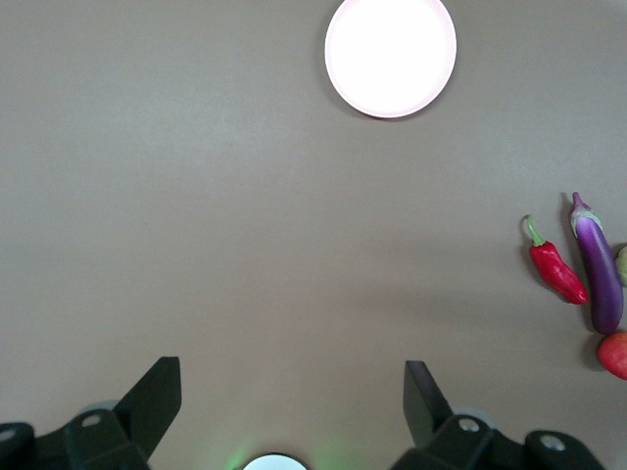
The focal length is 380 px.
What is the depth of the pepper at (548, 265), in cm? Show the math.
Physical size ≈ 4.2 cm
Edges: (539, 272), (561, 256)
Apparent size = sqrt((561 - 539)^2 + (272 - 256)^2) = 27 px
Distance = focal length * physical size / apparent size = 380 * 4.2 / 27 = 59.1 cm
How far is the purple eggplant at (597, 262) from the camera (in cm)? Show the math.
Physical size ≈ 22.7 cm
Edges: (585, 204), (613, 332)
Apparent size = sqrt((613 - 585)^2 + (332 - 204)^2) = 131 px
Distance = focal length * physical size / apparent size = 380 * 22.7 / 131 = 65.8 cm
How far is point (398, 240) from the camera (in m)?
0.64
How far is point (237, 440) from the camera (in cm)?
71.2
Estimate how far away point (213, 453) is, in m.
0.72
